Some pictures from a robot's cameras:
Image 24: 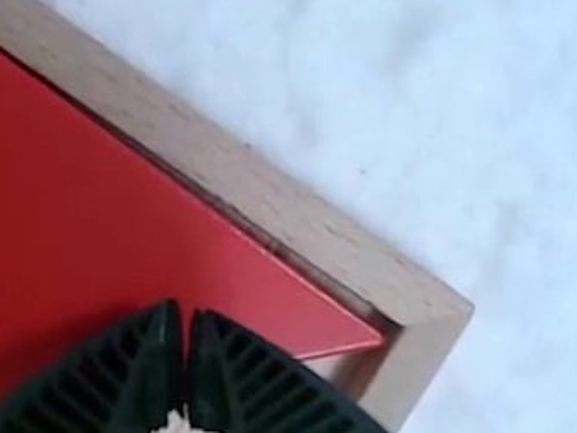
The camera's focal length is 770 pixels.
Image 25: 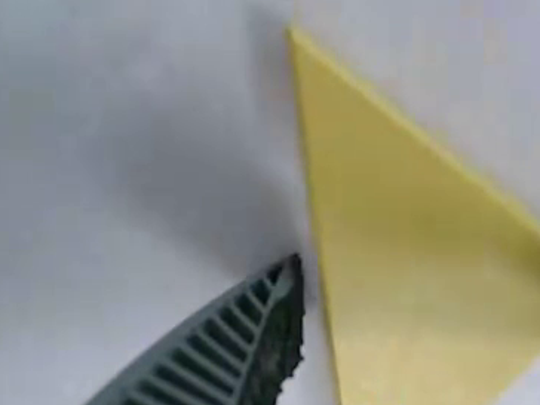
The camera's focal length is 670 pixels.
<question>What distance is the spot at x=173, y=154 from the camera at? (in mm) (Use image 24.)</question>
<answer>131 millimetres</answer>
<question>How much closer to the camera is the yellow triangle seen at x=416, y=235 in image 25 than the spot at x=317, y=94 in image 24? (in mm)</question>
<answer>26 millimetres</answer>
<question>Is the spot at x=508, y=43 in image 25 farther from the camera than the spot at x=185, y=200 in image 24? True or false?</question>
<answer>False</answer>
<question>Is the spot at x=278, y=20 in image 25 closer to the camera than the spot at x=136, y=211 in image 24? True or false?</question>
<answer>True</answer>
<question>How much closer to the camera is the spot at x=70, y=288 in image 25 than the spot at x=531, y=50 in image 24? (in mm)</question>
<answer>25 millimetres</answer>
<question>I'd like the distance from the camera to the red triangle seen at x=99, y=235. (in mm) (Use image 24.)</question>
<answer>130 millimetres</answer>
